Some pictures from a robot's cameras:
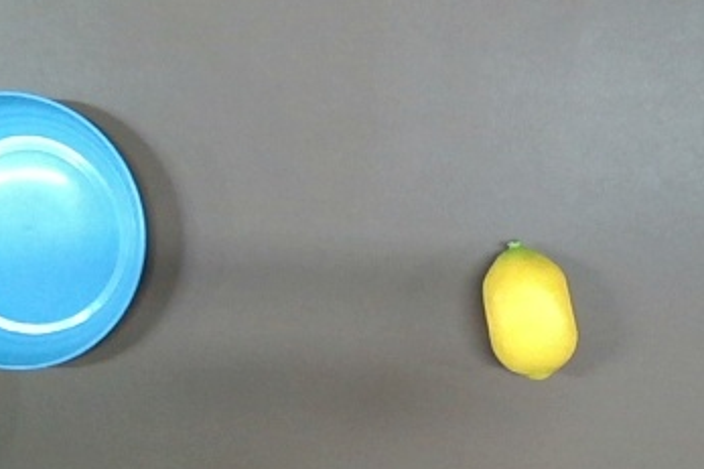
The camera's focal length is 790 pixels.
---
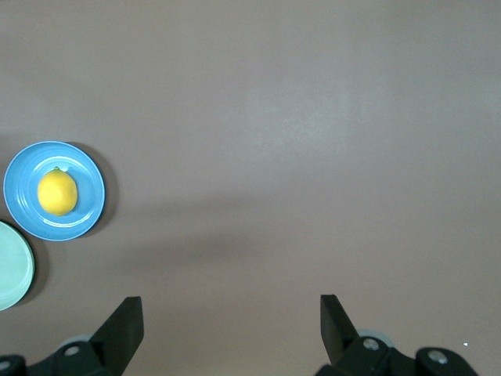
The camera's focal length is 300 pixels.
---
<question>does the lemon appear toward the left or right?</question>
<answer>left</answer>
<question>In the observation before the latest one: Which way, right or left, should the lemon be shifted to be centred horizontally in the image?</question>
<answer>left</answer>
